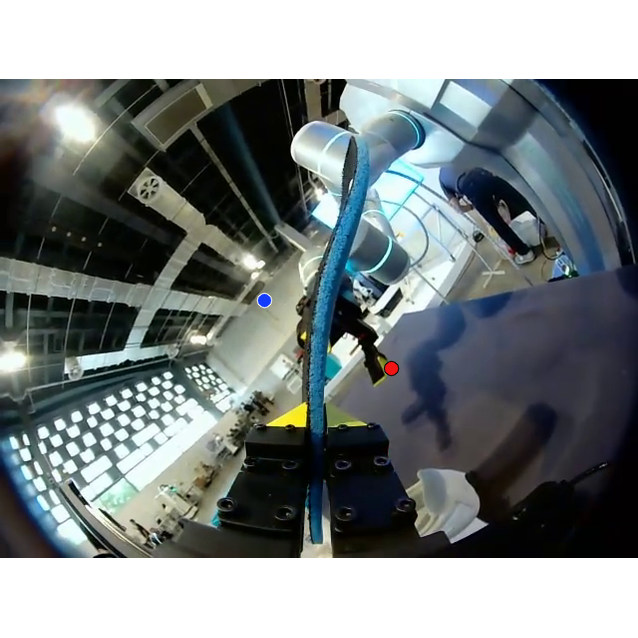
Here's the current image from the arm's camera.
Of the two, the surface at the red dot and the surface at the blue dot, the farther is the surface at the blue dot.
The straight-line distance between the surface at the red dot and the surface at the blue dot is 720 centimeters.
